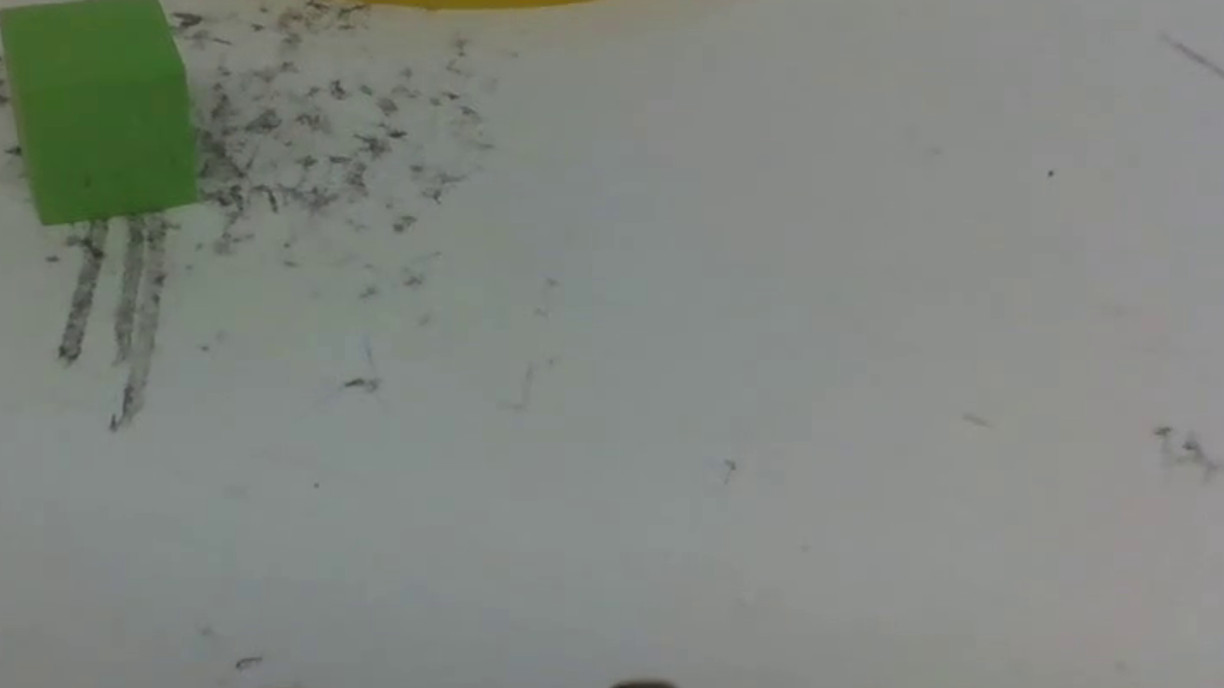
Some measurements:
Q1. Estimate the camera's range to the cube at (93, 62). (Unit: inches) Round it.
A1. 13

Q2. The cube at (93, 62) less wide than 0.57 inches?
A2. no

